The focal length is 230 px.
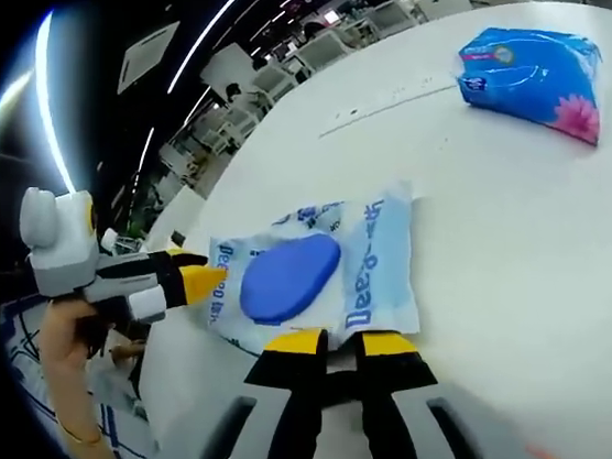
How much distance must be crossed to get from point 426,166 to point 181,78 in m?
5.86

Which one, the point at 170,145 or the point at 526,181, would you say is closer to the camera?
the point at 526,181

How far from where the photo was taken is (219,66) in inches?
154.88

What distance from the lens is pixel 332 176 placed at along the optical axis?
258 mm

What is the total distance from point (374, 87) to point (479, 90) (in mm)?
249

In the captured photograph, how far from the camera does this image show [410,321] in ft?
0.32

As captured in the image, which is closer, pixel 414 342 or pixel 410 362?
pixel 410 362

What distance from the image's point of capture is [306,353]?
87 mm

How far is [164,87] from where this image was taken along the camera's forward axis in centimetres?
359.1

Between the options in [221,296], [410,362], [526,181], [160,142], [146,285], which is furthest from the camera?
[160,142]

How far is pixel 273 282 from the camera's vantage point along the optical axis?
0.19 meters

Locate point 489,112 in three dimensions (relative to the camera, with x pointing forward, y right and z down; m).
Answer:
(0.146, 0.166, -0.111)

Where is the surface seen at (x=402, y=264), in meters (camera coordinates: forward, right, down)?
(0.123, 0.054, 0.020)

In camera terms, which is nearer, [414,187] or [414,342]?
[414,342]

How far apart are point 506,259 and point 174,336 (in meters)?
0.45

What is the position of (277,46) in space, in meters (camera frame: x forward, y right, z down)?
(2.759, -0.548, -2.784)

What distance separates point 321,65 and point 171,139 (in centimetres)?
451.7

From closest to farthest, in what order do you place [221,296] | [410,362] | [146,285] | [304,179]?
[410,362] → [146,285] → [221,296] → [304,179]

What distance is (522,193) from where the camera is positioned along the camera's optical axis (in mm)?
101

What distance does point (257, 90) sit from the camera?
264.4 cm

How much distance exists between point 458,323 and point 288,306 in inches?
4.42

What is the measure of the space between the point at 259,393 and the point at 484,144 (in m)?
0.22

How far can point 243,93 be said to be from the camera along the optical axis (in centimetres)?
275.4
